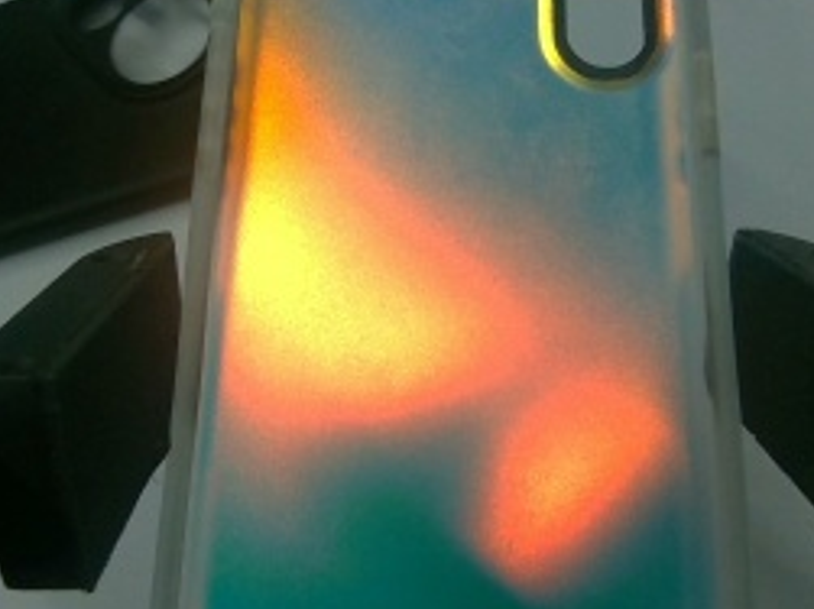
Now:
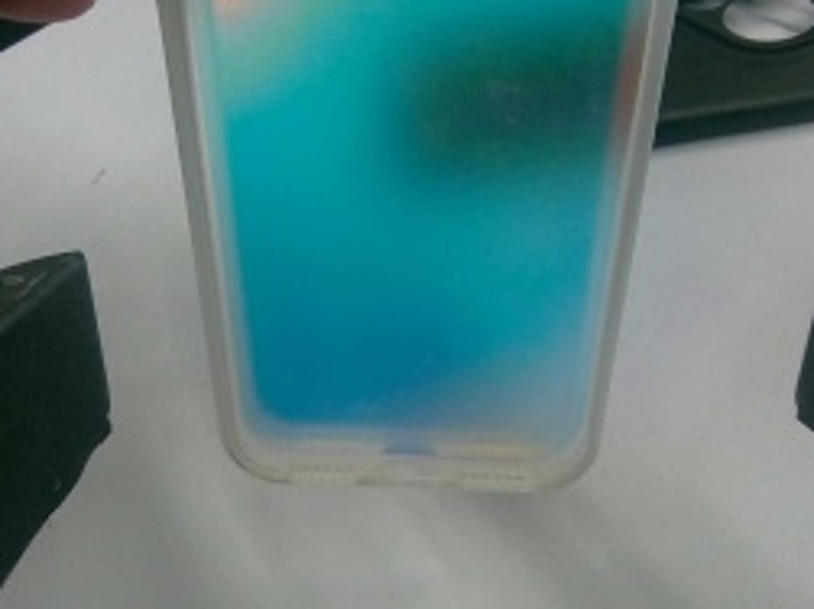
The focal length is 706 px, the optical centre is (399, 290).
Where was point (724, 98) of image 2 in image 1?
[93, 186]
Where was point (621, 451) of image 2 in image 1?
out of view
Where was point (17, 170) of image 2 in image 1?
out of view
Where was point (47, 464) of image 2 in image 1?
on the gripper
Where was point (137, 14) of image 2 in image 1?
out of view
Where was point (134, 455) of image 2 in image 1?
out of view
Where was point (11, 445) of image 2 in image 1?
on the gripper
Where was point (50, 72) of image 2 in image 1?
out of view
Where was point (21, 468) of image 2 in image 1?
on the gripper
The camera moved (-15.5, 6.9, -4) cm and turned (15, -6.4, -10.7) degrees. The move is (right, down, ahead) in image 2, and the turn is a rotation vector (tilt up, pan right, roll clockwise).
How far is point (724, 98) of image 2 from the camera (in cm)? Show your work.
Same point in image 1: (93, 186)
Lens distortion: small
With the camera's turn undone = (93, 186) rotated by (-15, 6.4, 10.7) degrees = (192, 326)
Parallax in x = 192 - 724 = -532 px
Pixels from centre = 192 - 399 = -207 px
Depth = (focal length * move right - pixels from centre * move ahead) / parallax = (706 * (-15.5) - (-207) * (-4)) / (-532) = (-10943 - 828) / (-532) = -11771 / (-532) = 22.1 cm
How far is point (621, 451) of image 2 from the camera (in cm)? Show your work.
Same point in image 1: out of view, so can't triangulate
Depth by eye ~ 17.3 cm
